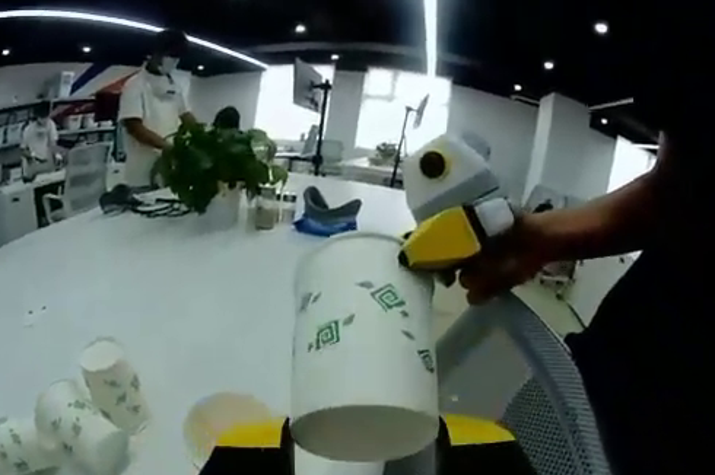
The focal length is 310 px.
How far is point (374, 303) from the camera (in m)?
0.11
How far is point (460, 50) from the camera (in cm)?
366.8
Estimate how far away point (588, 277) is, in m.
2.41
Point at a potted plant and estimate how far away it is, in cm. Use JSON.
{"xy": [209, 163], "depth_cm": 67.9}
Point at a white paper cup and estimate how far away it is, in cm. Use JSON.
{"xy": [364, 369], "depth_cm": 9.5}
